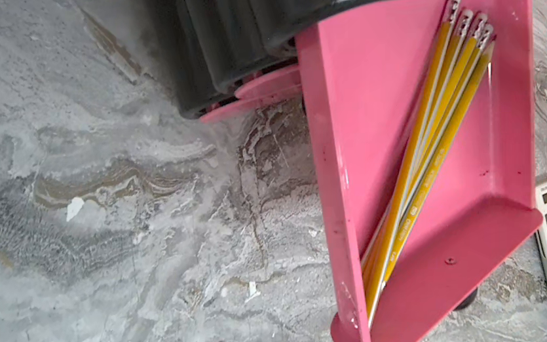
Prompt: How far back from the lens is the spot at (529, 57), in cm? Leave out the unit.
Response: 25.1

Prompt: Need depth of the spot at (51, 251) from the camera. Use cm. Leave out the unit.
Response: 26.7

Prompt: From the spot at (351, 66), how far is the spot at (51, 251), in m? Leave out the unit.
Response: 0.185

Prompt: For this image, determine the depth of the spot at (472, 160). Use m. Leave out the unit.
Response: 0.285

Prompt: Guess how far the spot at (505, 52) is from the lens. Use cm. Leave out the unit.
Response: 26.1

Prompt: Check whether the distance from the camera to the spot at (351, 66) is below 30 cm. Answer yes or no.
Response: Yes

